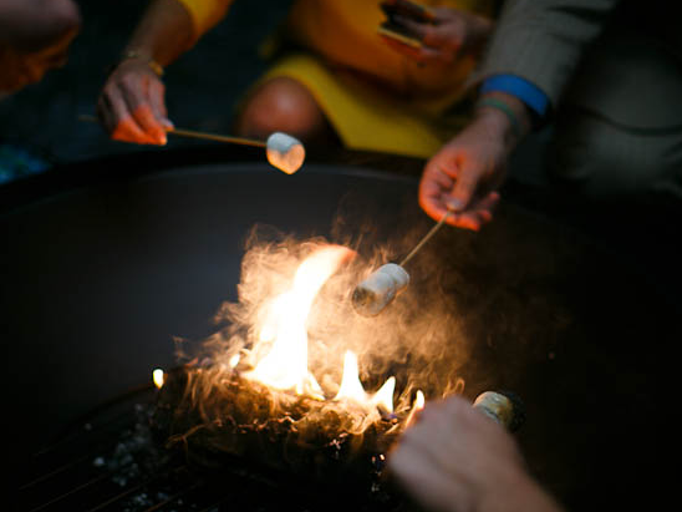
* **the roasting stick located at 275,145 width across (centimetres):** 0.5
